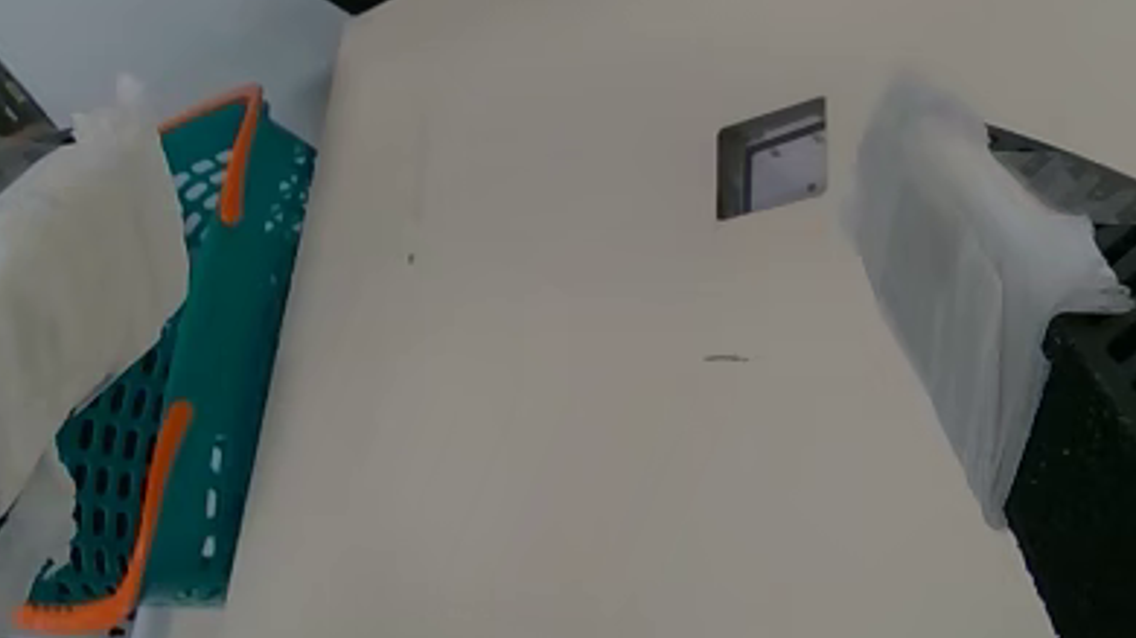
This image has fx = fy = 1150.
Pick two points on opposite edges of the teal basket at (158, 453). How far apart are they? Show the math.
Actual size ~ 38.4 cm
Edge pixels: (118, 628), (232, 95)
Apparent size = sqrt((232 - 118)**2 + (628 - 95)**2) = 545 px
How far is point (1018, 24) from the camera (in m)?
0.486
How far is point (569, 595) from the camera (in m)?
0.533
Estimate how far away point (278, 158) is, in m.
0.833
